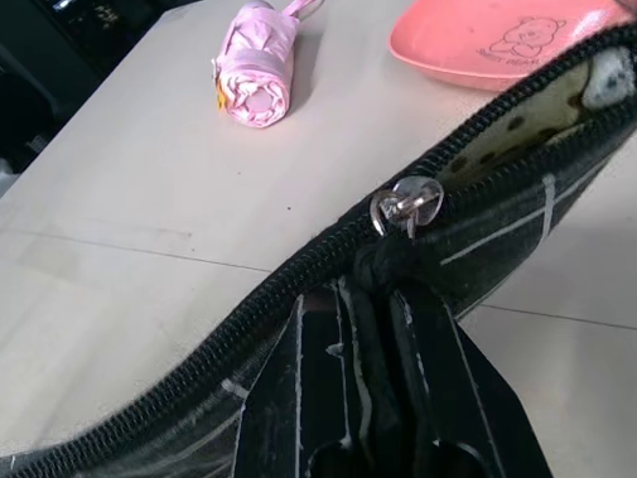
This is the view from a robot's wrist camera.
The straight-line distance between pixel <415, 288> and the grid pouch @ <506, 207> is 23 millimetres.
From where the picture was taken, the grid pouch @ <506, 207> is about 89 millimetres away.
Straight-line distance, pixel <395, 373> to pixel <106, 394>: 269 millimetres.
